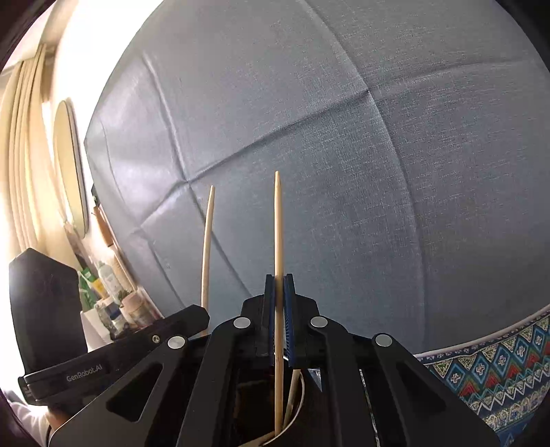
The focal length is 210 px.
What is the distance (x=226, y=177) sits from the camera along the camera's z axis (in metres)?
0.206

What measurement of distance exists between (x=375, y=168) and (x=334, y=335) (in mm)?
128

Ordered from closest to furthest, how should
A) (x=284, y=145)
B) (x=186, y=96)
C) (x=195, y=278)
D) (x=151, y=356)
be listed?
(x=151, y=356), (x=284, y=145), (x=186, y=96), (x=195, y=278)

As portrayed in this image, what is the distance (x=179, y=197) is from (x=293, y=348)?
236 millimetres

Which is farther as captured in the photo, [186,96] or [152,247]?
[152,247]

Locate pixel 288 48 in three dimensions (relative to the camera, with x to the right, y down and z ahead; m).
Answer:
(0.012, -0.153, 0.130)

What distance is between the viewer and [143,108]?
0.224m

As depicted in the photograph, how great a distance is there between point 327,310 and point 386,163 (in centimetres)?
16.7

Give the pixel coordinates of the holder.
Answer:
(296, 423)

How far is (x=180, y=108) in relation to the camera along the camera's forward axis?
0.652ft

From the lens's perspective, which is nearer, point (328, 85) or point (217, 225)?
point (328, 85)

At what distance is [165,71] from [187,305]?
1.312ft

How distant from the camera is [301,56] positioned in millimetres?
130

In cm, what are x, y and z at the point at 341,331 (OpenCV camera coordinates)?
(2.5, 3.8, 6.9)

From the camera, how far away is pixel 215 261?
26.6 cm

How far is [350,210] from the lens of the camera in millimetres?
167

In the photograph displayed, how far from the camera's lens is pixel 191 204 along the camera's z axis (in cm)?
24.3

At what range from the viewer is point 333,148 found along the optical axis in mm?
153
